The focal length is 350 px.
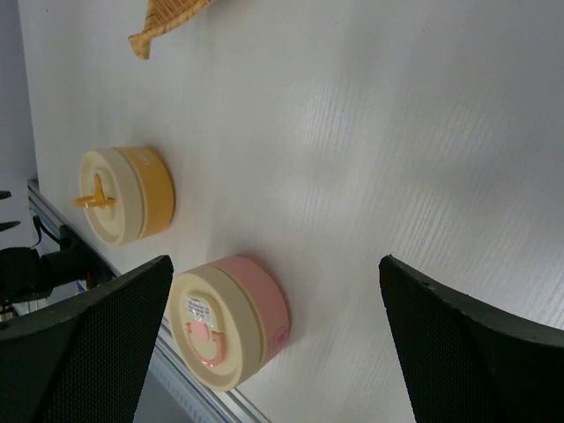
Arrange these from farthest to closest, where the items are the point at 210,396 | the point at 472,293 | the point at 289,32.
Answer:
the point at 210,396 → the point at 289,32 → the point at 472,293

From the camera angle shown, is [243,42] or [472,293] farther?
[243,42]

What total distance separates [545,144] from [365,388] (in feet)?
0.755

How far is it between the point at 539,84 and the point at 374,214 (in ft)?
0.401

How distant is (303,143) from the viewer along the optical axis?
0.282 meters

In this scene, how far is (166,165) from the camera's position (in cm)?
41.6

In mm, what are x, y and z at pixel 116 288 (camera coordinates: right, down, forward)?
(-49, 22, 102)

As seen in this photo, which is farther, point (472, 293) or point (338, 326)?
point (338, 326)

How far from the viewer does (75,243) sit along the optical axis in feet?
2.153

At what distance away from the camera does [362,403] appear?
0.991 feet

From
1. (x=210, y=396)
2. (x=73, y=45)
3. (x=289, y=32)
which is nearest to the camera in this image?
(x=289, y=32)

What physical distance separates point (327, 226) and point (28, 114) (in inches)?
30.36

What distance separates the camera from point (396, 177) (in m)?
0.239

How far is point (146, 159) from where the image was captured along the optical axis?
1.327ft

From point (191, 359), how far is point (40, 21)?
59.8 centimetres

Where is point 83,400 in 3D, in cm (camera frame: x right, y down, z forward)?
(-4.8, 4.5, 8.2)

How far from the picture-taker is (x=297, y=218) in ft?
0.996

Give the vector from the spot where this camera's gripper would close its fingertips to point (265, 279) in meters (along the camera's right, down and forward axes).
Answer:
(-0.012, 0.042, 0.180)

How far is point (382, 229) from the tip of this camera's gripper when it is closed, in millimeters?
131

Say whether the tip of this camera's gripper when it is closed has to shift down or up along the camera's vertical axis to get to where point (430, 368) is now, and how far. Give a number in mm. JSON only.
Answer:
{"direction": "down", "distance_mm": 25}

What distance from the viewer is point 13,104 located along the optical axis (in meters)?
0.710

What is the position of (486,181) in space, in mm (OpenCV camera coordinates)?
(122, -19, 204)

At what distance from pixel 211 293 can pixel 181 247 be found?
5.72 inches

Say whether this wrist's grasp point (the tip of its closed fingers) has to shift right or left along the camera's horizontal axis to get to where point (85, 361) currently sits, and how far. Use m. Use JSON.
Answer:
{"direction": "left", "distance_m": 0.044}

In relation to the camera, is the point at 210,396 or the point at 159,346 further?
the point at 159,346

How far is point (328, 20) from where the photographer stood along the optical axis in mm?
246

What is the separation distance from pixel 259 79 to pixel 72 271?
529 mm
